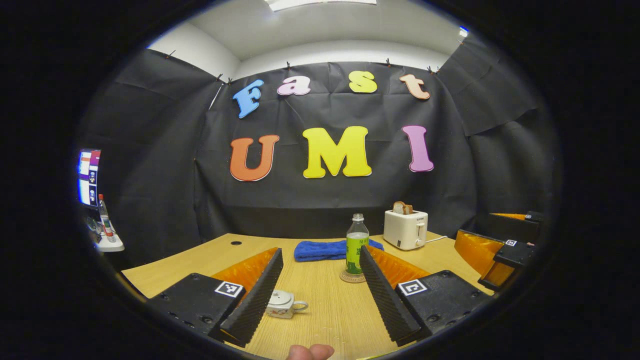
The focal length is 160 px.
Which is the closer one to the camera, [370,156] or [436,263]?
[436,263]

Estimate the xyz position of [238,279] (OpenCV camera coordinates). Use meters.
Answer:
(-0.054, 0.074, 0.079)

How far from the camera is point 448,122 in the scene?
63.6 centimetres

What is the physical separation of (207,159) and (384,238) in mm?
1056

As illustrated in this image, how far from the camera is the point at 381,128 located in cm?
72.3

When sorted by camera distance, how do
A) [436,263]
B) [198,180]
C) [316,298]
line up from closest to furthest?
[316,298] → [436,263] → [198,180]

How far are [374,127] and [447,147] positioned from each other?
446 millimetres

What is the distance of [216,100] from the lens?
0.830 m

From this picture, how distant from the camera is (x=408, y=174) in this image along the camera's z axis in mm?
681

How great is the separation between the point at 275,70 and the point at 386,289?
1.317 m

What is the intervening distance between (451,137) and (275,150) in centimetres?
98.9

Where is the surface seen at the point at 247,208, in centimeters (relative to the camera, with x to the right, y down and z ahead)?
(-36.8, 15.0, 75.2)

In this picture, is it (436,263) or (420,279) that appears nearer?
(420,279)

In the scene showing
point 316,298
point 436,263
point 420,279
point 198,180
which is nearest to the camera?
point 420,279

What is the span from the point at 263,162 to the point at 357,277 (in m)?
0.710

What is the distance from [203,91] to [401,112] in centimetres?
131.4

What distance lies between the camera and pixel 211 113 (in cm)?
81.7

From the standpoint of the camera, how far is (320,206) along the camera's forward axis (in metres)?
0.721

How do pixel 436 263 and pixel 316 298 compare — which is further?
pixel 436 263

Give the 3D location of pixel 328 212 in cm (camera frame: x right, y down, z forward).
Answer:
(4.2, 15.2, 71.8)

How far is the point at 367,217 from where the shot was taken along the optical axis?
703mm

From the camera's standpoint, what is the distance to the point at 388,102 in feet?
2.389

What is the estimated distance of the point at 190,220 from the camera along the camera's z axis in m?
0.691
